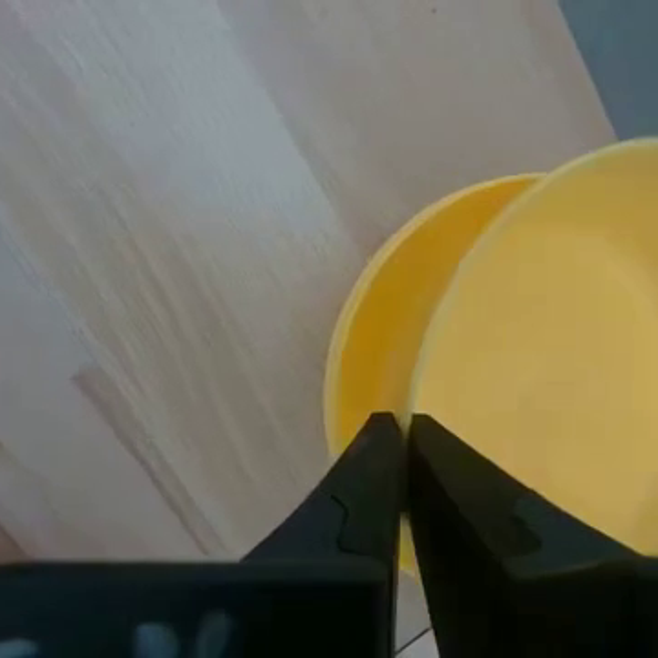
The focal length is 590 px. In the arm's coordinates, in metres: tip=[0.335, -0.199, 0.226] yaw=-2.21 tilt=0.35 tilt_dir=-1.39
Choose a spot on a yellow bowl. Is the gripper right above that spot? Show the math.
Yellow bowl: pixel (647, 364)
Where the gripper would land: (350, 391)
Offset right in the picture ~ 0.075 m
Offset up in the picture ~ 0.006 m
Picture right, in the arm's axes = (cos(yaw), sin(yaw)) = (cos(-2.21), sin(-2.21)) = (-0.597, -0.803)
Picture up, in the arm's axes = (-sin(yaw), cos(yaw)) = (0.803, -0.597)
Move = offset right * picture right + offset up * picture up = 0.075 * (-0.597, -0.803) + 0.006 * (0.803, -0.597) = (-0.040, -0.064) m
Target = tip + move = (0.335, -0.199) + (-0.040, -0.064) = (0.295, -0.263) m
Distance to move = sqrt((-0.040)**2 + (-0.064)**2) = 0.075 m
Lined up (within 0.02 m)? 0.075 >= 0.02, so no
